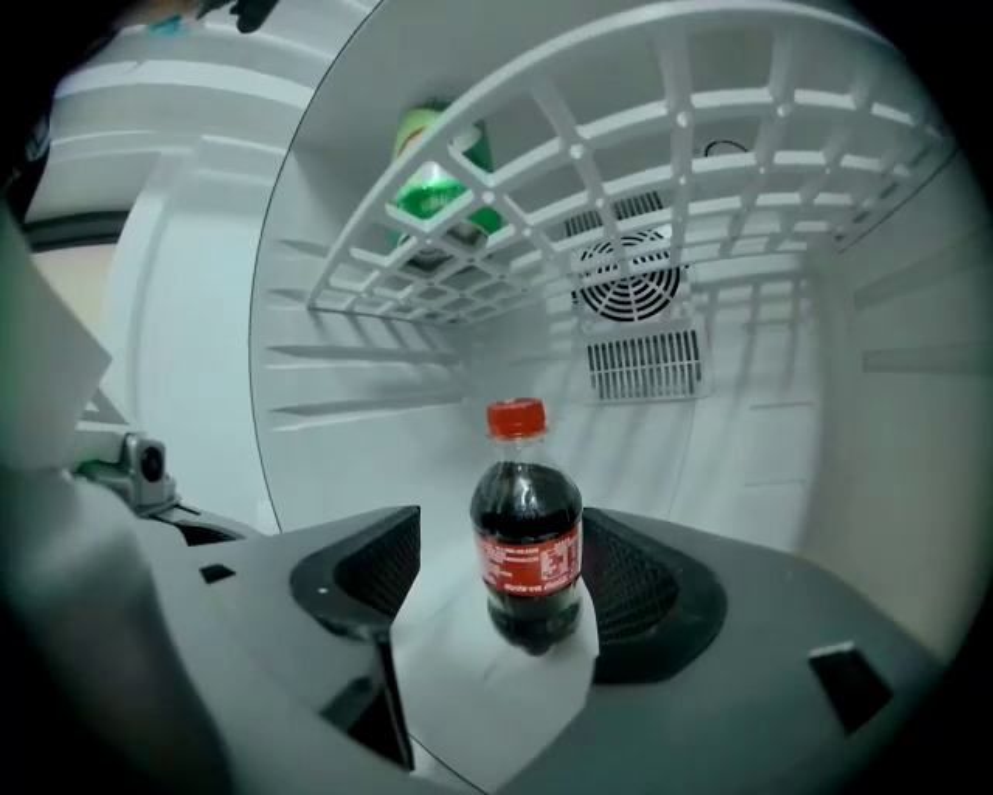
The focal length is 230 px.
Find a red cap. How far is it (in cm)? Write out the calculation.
Position in the image: (518, 418)
Edge pixels: (487, 422), (543, 414)
Apparent size = √((543 - 487)² + (422 - 414)²) = 57 px
Real size ≈ 2.7 cm
Depth = focal length × real size / apparent size = 230 × 2.7 / 57 = 10.9 cm
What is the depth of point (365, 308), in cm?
16.7
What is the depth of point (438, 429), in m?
0.223
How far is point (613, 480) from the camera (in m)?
0.186
